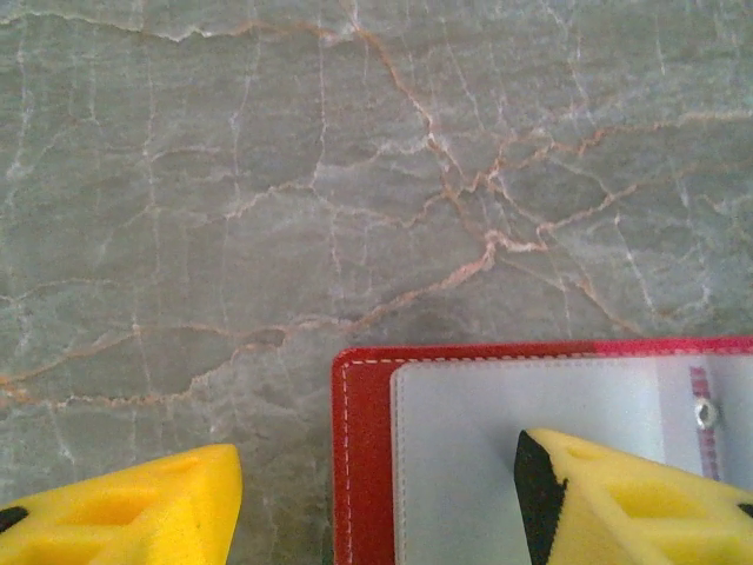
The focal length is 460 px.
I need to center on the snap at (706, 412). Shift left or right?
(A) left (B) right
(B)
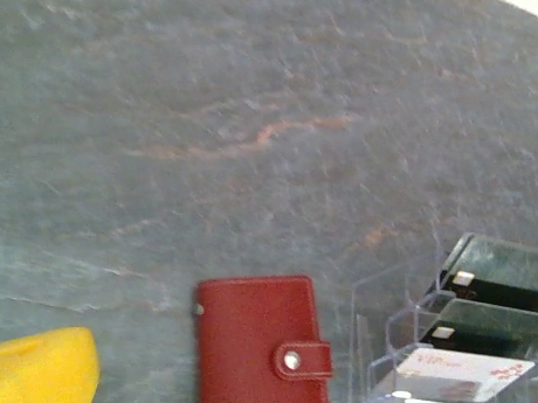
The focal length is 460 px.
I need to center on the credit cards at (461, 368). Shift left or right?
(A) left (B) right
(B)
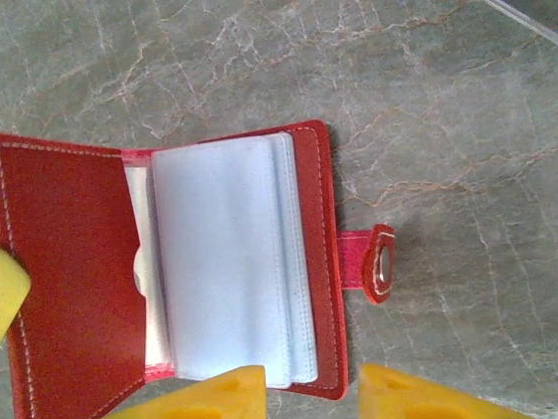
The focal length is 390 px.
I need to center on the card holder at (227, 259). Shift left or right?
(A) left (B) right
(A)
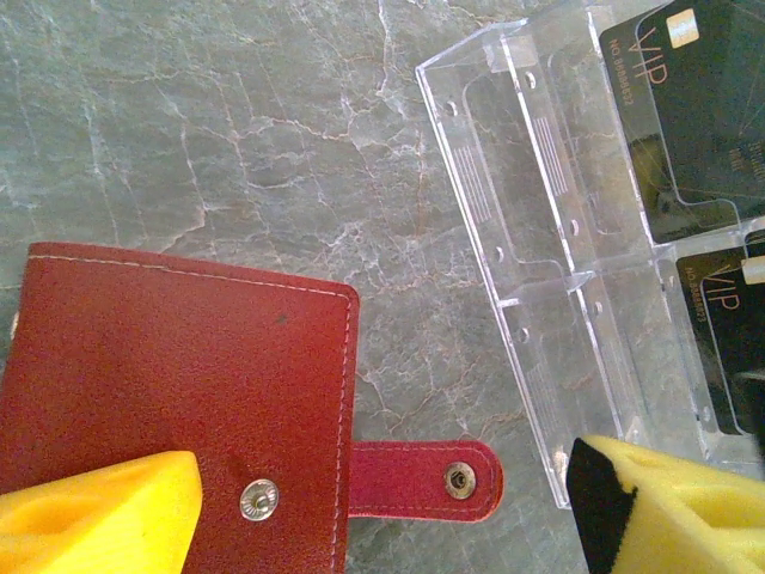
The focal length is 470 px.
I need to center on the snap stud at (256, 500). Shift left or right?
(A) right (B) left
(B)
